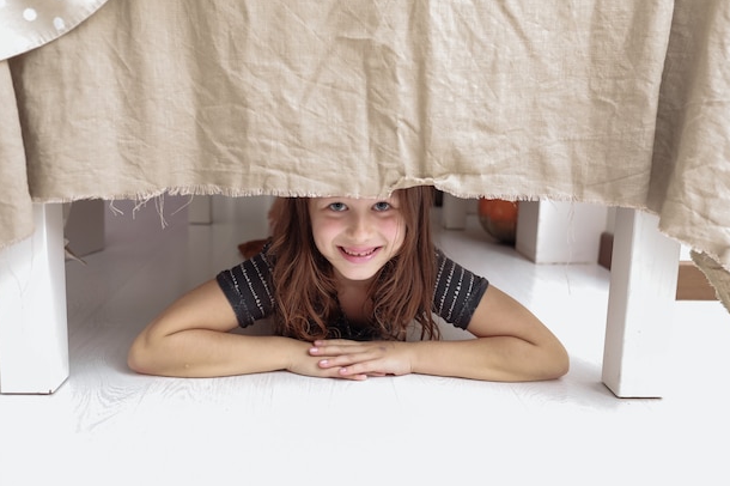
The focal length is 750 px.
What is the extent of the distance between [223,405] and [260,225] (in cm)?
166

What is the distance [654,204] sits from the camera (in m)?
0.92

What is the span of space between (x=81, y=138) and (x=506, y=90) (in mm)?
498

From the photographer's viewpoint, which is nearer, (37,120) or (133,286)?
(37,120)

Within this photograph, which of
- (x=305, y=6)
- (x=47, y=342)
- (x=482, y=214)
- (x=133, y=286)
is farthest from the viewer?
(x=482, y=214)

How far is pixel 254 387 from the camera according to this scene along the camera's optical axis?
1.05 meters

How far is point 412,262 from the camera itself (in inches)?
46.2

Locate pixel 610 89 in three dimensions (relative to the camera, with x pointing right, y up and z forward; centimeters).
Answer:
(29, 18, 88)

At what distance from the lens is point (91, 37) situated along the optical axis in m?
0.86

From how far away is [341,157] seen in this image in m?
0.89

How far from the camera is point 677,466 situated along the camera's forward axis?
86 centimetres

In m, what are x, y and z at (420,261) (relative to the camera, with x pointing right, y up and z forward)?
(0.09, -0.03, 1.18)

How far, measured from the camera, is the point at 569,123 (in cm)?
89

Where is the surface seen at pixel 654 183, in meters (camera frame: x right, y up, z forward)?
(0.36, 0.07, 0.92)

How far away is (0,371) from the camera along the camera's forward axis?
1010 millimetres

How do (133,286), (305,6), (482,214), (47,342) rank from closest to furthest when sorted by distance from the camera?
1. (305,6)
2. (47,342)
3. (133,286)
4. (482,214)

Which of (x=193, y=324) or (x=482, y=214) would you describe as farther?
(x=482, y=214)

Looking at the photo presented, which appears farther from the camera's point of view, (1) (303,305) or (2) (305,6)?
(1) (303,305)

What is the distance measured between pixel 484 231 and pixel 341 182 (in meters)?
1.78

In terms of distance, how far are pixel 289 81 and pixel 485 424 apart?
485 mm

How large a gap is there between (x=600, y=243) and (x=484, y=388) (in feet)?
3.65

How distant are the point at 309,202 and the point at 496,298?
1.06ft

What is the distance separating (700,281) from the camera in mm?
1661
